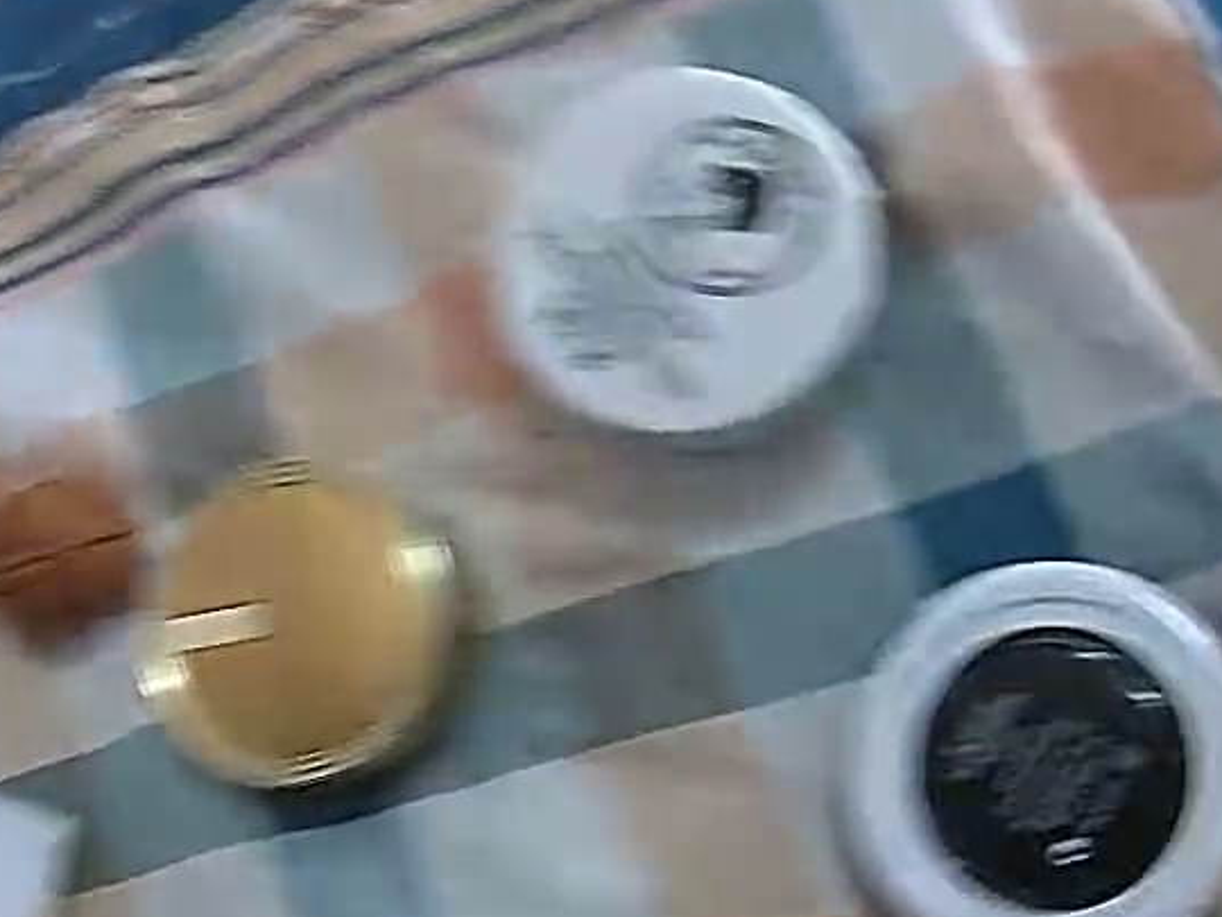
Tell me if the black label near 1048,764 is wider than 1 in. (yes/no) Yes
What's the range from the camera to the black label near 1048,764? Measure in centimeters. Approx. 23.9 cm
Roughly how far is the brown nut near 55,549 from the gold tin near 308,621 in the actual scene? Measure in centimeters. Approx. 6.6 cm
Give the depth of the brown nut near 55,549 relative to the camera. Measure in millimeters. Approx. 262 mm
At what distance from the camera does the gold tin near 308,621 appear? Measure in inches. Approx. 9.9 in
